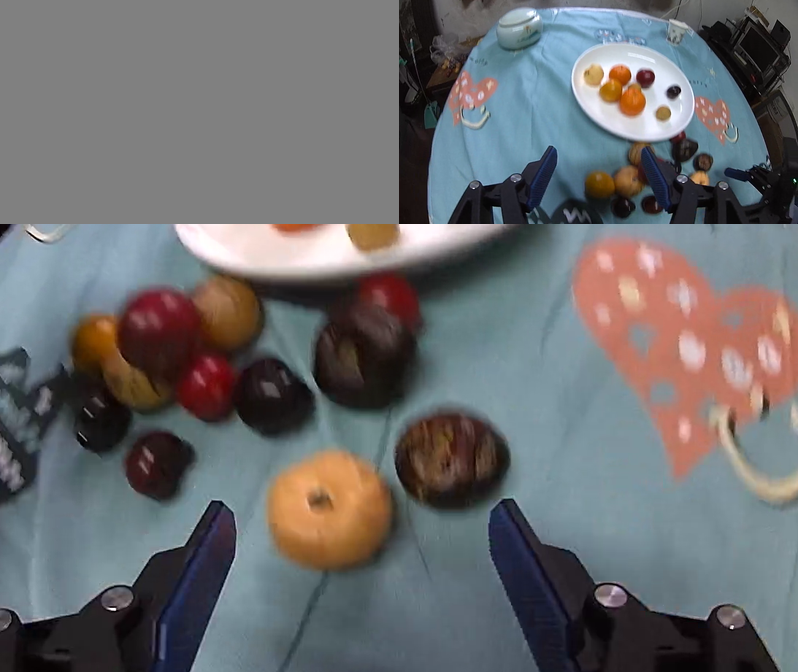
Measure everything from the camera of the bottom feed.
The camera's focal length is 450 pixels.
1. Could you tell me the width of the pale orange fruit at pixel (332,509)? No need to be exact.
0.04 metres
